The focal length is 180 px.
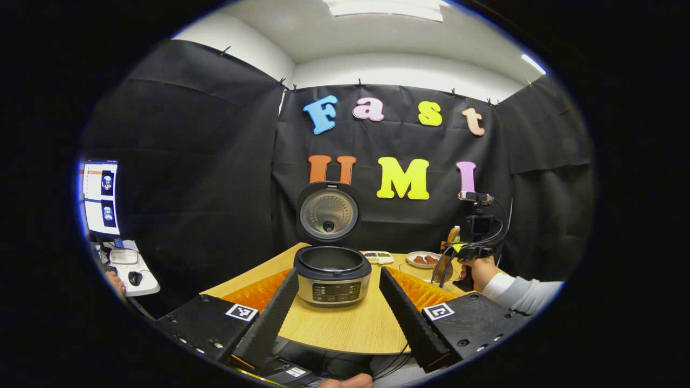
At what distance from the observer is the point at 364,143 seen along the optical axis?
3.616 feet

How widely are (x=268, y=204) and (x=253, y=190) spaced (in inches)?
6.55

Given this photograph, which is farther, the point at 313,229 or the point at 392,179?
the point at 392,179

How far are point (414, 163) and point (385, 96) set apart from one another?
25.49 inches

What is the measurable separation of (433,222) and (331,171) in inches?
30.67

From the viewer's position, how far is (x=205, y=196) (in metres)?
0.69

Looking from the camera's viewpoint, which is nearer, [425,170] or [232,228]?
[232,228]

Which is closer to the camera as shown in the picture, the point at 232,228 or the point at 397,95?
the point at 232,228

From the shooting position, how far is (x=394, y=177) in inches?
42.13

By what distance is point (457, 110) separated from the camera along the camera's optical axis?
1003 millimetres

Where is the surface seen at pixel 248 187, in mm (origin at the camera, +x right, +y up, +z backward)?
(-582, 57, -948)

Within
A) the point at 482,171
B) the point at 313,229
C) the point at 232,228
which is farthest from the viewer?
the point at 482,171

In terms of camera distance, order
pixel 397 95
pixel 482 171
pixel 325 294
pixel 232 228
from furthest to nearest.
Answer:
pixel 397 95
pixel 482 171
pixel 232 228
pixel 325 294

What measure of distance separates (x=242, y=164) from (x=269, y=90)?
675 millimetres

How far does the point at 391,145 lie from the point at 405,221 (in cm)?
57.3

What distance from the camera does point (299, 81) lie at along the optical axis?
5.041 feet

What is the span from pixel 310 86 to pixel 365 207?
1245 millimetres

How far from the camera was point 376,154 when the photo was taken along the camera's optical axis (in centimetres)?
108.8

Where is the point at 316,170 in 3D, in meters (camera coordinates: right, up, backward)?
(-0.177, 0.186, -1.109)

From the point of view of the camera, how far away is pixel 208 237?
0.70 metres

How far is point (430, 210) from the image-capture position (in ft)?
3.35

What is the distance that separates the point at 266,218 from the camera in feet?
3.53

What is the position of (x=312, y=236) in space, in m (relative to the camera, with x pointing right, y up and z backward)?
(-0.103, -0.158, -0.564)
